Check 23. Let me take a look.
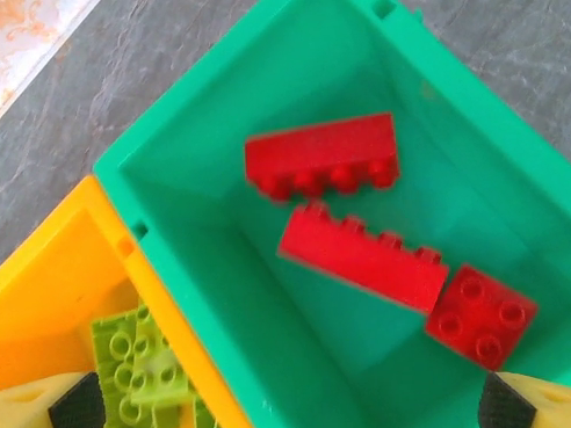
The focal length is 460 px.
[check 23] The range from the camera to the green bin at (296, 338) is 193 millimetres.
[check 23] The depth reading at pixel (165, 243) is 161 millimetres.
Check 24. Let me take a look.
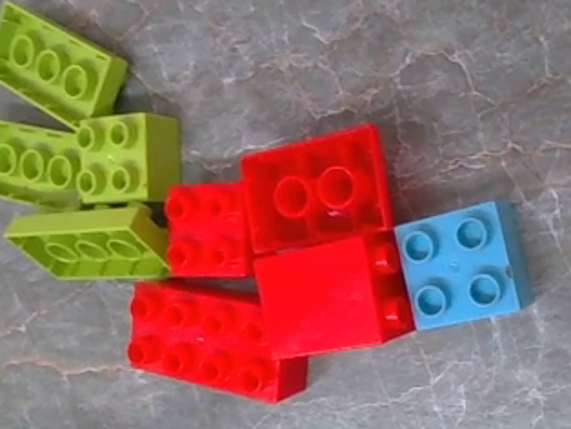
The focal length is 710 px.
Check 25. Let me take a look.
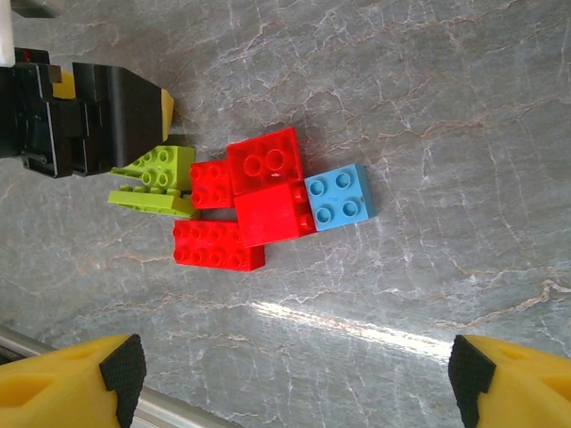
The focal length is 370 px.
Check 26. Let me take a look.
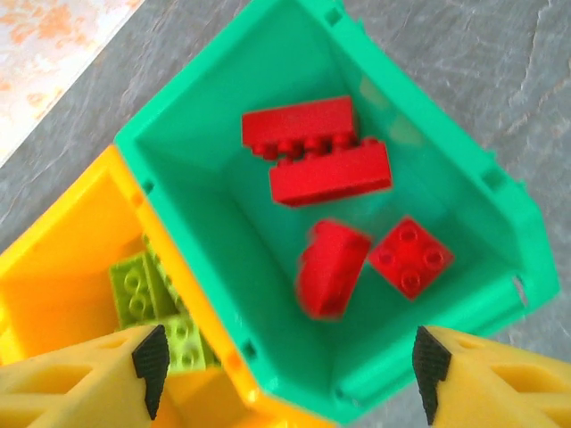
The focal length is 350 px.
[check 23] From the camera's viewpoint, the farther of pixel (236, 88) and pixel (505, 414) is pixel (236, 88).
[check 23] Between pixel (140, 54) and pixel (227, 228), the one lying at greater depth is pixel (140, 54).
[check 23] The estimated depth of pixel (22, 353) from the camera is 223 millimetres.
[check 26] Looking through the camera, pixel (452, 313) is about 150 millimetres away.
